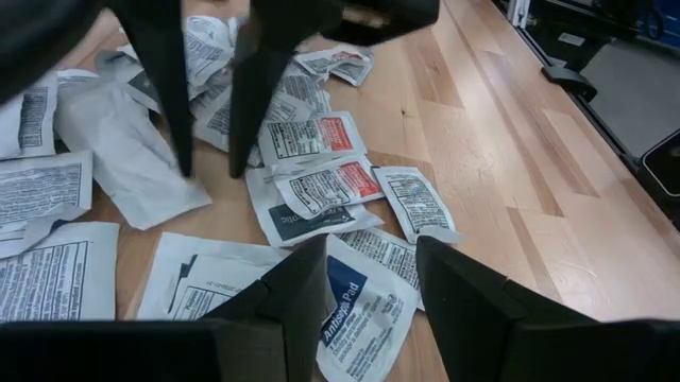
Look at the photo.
Estimate how far the blue-printed packet at pixel (356, 308) sits to the left or right of the gripper tips. Answer in a sentence. For the fingers to line up with the blue-printed packet at pixel (356, 308), the hand should shift 0.5 cm to the left.
how far is the blue-printed packet at pixel (356, 308) in front of gripper along the direction its pointing
Answer in a sentence. Ignoring sideways offset, the blue-printed packet at pixel (356, 308) is ahead of the fingertips along the gripper's pointing direction by 1.1 cm.
How big a vertical shift, in the gripper frame, aims the gripper at the blue-printed packet at pixel (356, 308)? Answer in a sentence. Looking through the wrist camera, the vertical separation between the gripper's forward line and the blue-printed packet at pixel (356, 308) is 3.0 cm down.
